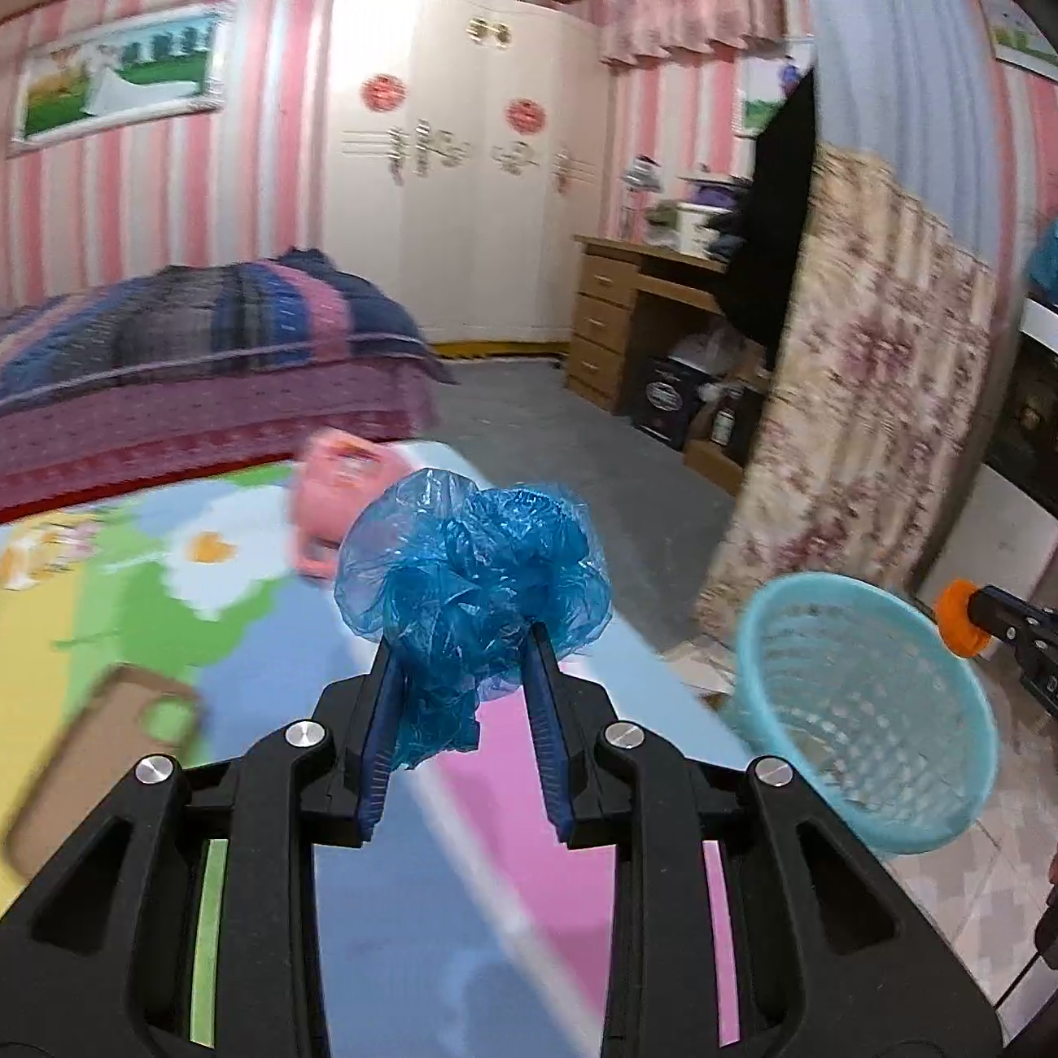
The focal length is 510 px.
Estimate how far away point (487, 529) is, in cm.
11.6
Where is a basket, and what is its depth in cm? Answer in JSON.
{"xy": [861, 717], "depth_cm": 33.5}
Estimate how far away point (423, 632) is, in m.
0.104
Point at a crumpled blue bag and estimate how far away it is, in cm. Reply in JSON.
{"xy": [470, 570], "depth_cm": 11.0}
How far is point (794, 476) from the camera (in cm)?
67.6
